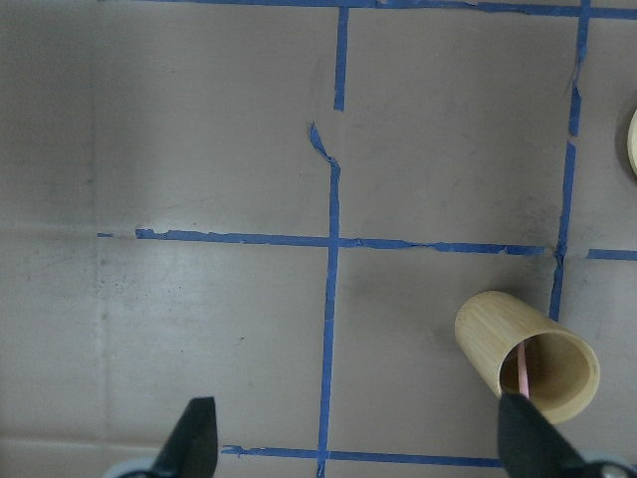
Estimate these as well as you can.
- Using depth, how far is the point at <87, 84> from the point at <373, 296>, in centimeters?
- 36.9 centimeters.
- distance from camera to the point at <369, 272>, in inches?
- 19.3 inches.
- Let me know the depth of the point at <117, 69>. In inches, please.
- 18.4 inches.
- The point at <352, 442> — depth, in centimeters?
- 51.2 centimeters.
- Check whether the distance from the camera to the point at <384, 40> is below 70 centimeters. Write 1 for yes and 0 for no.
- 1
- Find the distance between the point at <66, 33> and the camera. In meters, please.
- 0.464 meters.
